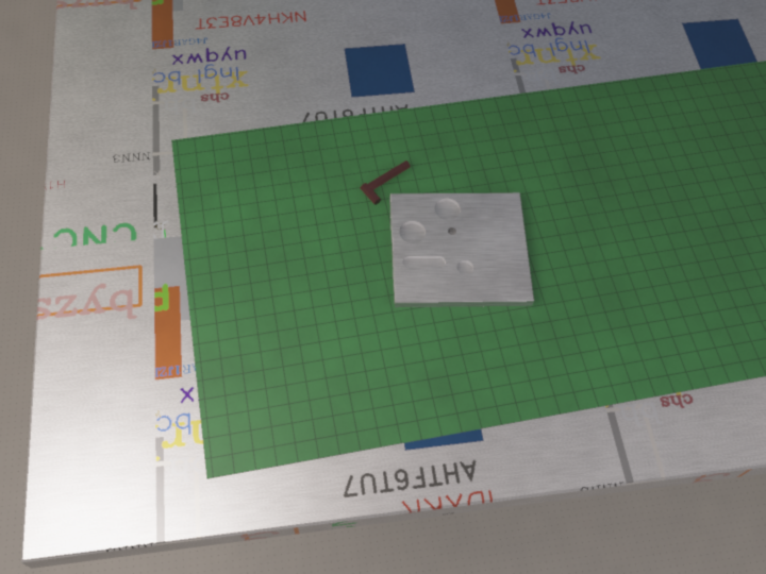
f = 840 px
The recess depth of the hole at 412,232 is 0.5 cm.
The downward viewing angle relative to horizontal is 62 degrees.
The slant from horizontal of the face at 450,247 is 0 degrees.
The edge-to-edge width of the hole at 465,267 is 1.5 cm.
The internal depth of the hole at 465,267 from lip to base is 0.4 cm.
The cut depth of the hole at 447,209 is 0.5 cm.
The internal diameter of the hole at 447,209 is 2.4 cm.
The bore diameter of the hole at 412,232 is 2.4 cm.
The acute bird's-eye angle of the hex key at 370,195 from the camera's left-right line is 38 degrees.
